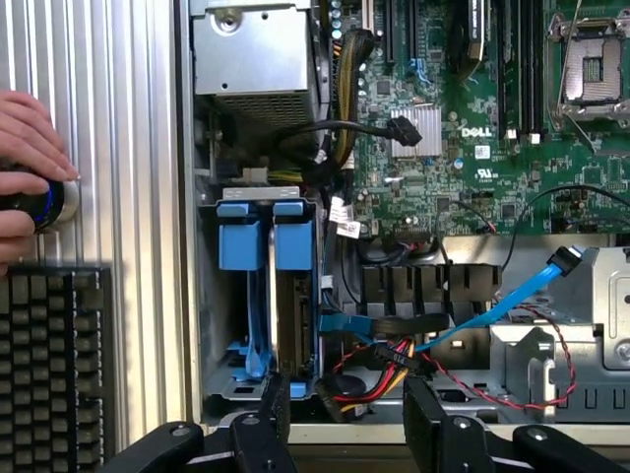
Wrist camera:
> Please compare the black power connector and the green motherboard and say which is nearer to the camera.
the black power connector
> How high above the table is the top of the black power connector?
about 9.6 centimeters
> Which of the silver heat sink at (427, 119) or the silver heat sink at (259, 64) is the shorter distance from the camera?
the silver heat sink at (259, 64)
